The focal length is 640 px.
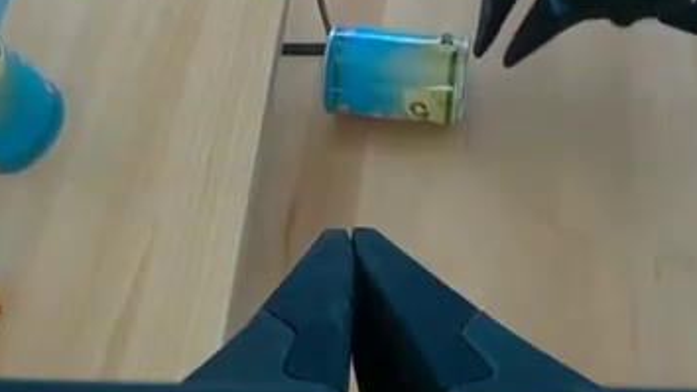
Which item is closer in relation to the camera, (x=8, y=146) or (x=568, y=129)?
(x=8, y=146)

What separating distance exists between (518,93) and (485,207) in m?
0.10

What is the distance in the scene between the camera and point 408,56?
17.38 inches

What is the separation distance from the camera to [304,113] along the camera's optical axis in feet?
1.69

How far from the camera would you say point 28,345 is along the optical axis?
0.32 m

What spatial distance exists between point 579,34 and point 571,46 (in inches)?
0.48

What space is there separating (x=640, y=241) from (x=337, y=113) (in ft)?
0.77

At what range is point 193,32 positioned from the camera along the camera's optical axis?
0.38 metres

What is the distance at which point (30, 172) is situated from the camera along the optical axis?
35.8cm

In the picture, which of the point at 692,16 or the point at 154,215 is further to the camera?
the point at 692,16

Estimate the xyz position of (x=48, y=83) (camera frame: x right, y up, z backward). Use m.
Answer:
(-0.181, 0.067, -0.363)

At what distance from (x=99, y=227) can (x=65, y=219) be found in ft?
0.07

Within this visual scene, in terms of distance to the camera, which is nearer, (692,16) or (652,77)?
(692,16)

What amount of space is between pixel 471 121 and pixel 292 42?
0.17 meters

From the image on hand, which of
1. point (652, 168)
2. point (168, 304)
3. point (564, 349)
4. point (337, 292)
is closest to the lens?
point (337, 292)

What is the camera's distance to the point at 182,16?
382mm

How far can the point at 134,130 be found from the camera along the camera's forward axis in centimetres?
35.9

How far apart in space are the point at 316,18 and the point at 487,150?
0.19m

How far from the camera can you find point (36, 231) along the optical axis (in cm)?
34.5

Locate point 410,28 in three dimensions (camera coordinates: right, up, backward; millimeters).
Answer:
(50, 140, -530)

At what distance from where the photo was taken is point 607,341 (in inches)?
17.04

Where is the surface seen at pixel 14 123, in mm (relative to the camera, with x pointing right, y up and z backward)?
(-184, 40, -332)

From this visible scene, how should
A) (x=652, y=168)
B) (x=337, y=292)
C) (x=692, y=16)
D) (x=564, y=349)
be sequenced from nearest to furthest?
(x=337, y=292) < (x=692, y=16) < (x=564, y=349) < (x=652, y=168)
